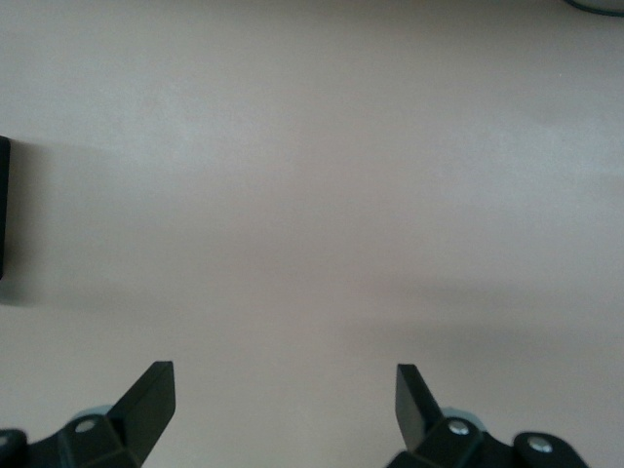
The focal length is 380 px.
Prompt: Tell me the distance between the camera and the spot at (472, 220).
Response: The spot at (472, 220) appears at a camera distance of 0.564 m.

Prompt: The spot at (554, 174) is how far from the camera?
Response: The distance from the camera to the spot at (554, 174) comes out to 0.556 m.

Prompt: distance camera the spot at (485, 22)
Response: The distance from the camera to the spot at (485, 22) is 0.535 m.

Prompt: I'd like to know the distance between the spot at (344, 63) and the spot at (56, 116).
Response: Straight-line distance, the spot at (344, 63) to the spot at (56, 116): 0.432 m.

Prompt: The spot at (511, 22) — depth?
Response: The distance from the camera to the spot at (511, 22) comes out to 0.534 m.

